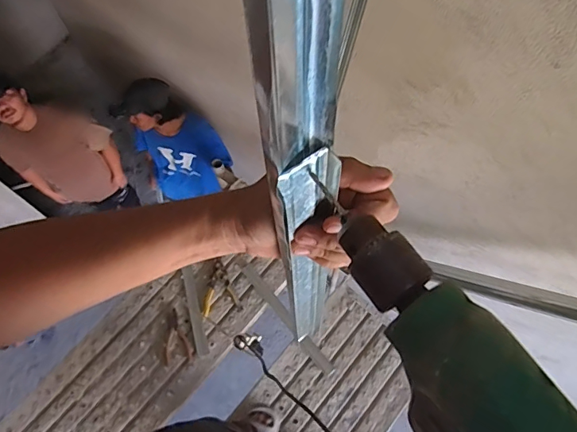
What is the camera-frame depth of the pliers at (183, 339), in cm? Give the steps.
Opposite edges: (175, 308), (184, 355)
Real size across the line of sight ≈ 16.1 cm
Apparent size = sqrt((184 - 175)^2 + (355 - 308)^2) = 48 px
Focal length ≈ 450 px
Distance = focal length * real size / apparent size = 450 * 16.1 / 48 = 150.9 cm
